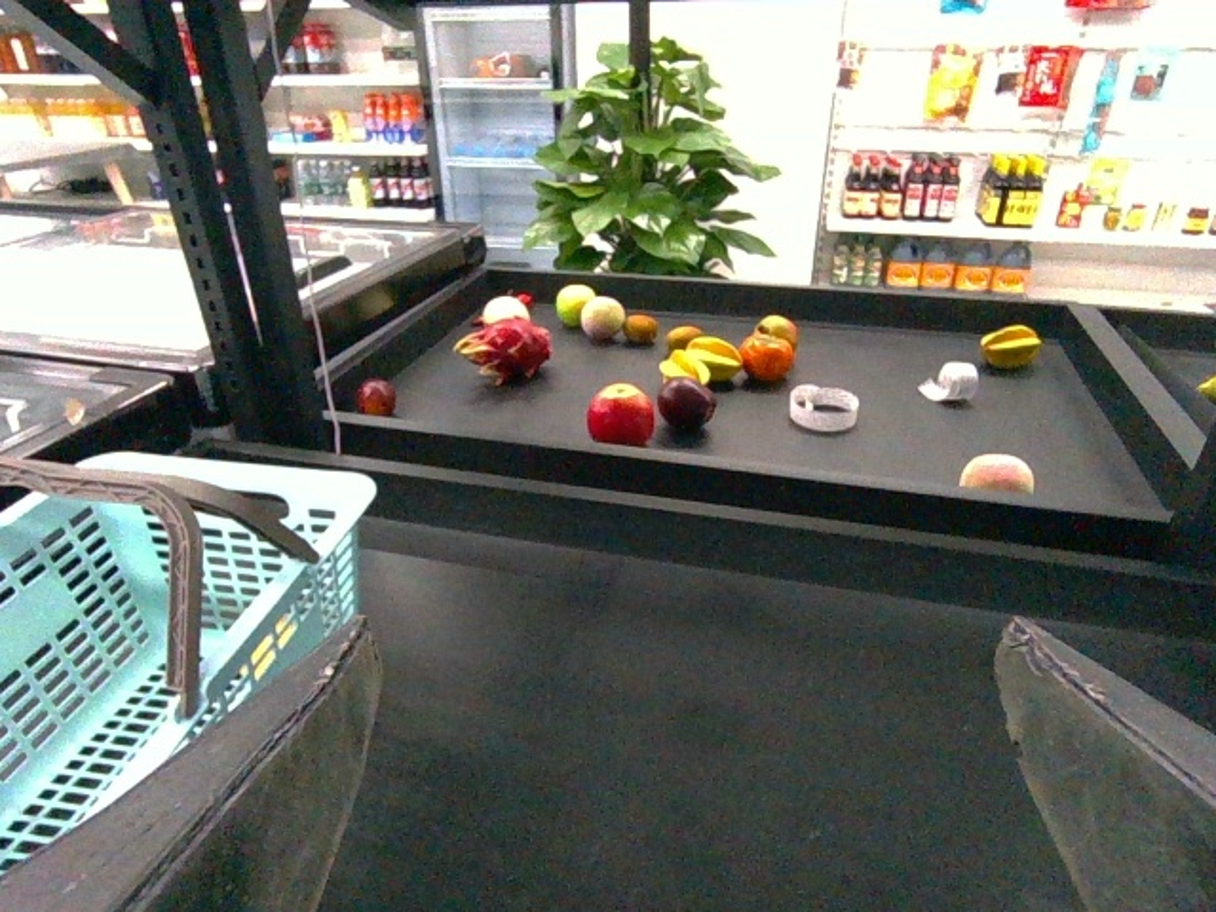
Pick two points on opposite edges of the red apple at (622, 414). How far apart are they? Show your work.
Actual span ~ 9.2 cm
Endpoints: (588, 414), (654, 414)
Apparent span = 654 - 588 = 66 px
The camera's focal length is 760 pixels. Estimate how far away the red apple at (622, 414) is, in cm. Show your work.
Depth = focal length * actual span / apparent span = 760 * 9.2 / 66 = 105.9 cm
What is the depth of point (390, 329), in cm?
131.5
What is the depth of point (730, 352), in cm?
123.8
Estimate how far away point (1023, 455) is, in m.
1.018
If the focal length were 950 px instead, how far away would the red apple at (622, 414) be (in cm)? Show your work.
Depth = focal length * actual span / apparent span = 950 * 9.2 / 66 = 132.4 cm
